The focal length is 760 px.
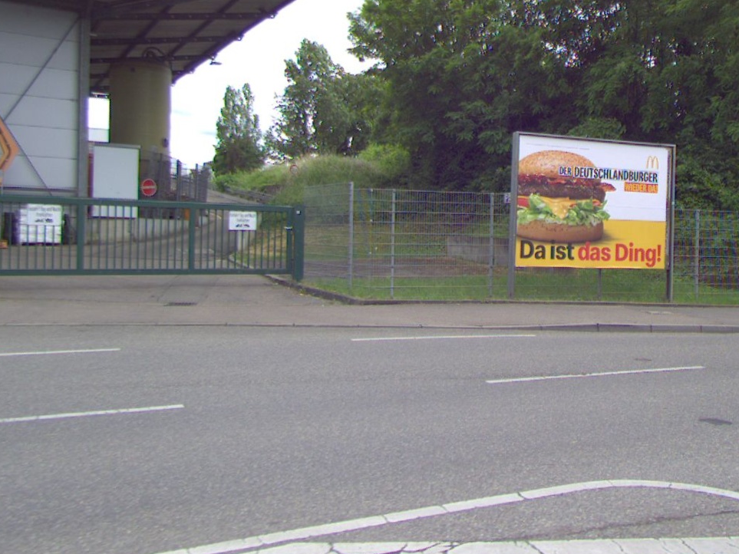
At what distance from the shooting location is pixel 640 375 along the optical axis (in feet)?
25.4

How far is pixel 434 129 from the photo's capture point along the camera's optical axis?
97.1 ft

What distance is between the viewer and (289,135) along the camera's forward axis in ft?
224

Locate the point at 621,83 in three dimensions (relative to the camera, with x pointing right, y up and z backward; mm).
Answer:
(8532, 6298, -24476)

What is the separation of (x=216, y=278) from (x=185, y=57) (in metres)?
25.2

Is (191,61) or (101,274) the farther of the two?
(191,61)

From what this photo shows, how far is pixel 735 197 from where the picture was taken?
64.3 ft

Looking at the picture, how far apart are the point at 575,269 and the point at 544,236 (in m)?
4.14

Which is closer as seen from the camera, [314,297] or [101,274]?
[314,297]

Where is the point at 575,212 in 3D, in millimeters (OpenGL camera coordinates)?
(4305, 1270, -15323)

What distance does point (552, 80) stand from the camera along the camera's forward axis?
23710mm

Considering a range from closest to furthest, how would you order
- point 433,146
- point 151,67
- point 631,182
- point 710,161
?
point 631,182 → point 710,161 → point 433,146 → point 151,67

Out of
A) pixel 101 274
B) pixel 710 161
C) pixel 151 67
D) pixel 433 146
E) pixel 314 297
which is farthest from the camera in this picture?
pixel 151 67

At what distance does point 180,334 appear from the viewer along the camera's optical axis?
34.6 feet

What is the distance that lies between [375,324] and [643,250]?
7027 millimetres

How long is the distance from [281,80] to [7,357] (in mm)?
64225

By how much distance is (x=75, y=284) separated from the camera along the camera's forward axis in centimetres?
1584

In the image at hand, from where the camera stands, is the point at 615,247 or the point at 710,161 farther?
the point at 710,161

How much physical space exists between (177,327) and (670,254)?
13.7m

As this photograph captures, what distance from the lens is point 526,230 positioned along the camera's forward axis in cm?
1504

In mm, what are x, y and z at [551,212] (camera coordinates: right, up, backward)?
(3732, 1270, -15127)

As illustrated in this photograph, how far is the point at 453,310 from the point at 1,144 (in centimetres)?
1833

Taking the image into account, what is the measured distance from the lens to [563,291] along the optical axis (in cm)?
1564
